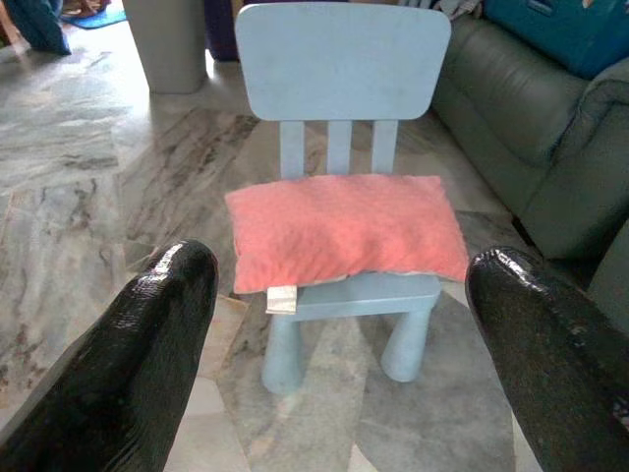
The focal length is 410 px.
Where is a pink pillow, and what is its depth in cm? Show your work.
Location: (311, 230)
Edges: (234, 237), (457, 223)
Span in pixels = √((457 - 234)² + (237 - 223)²) = 223 px
Real span ≈ 39.3 cm
Distance from the camera = focal length × real span / span in pixels = 410 × 39.3 / 223 = 72.3 cm
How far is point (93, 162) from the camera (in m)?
1.36
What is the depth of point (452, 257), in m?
0.70
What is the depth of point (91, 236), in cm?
111.8
